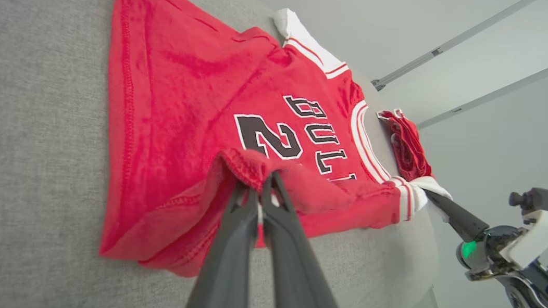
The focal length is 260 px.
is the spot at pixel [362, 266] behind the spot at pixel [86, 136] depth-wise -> Yes
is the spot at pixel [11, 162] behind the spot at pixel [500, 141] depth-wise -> No
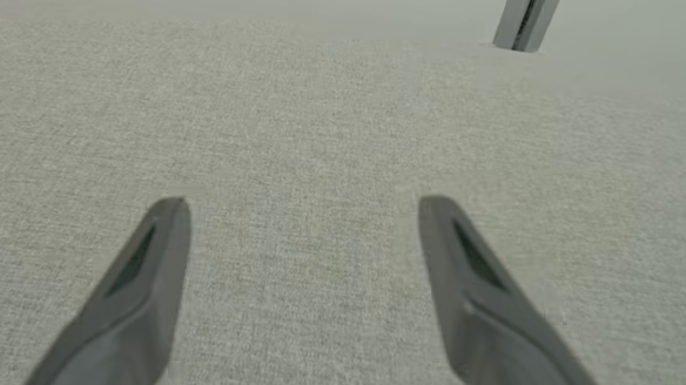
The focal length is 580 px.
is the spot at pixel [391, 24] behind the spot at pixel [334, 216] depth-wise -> Yes
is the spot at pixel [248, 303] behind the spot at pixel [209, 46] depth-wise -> No
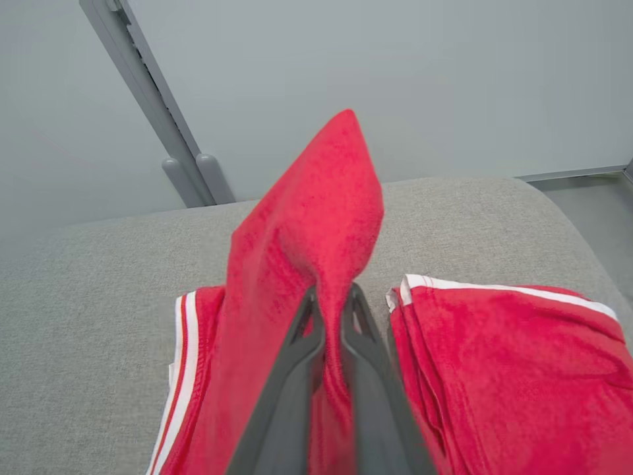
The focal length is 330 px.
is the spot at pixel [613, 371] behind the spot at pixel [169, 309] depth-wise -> No
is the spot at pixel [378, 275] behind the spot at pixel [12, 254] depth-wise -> No
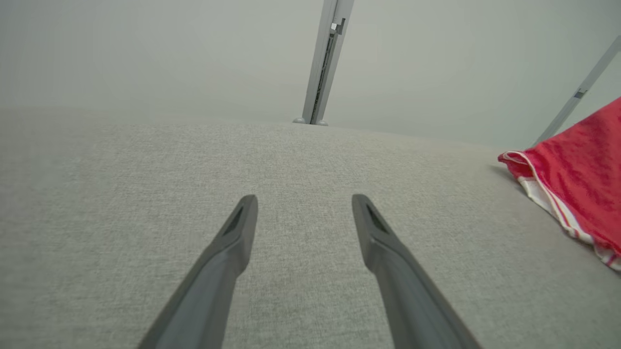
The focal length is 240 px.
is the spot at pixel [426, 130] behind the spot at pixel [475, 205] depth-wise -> Yes
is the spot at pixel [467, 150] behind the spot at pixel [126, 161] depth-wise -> Yes
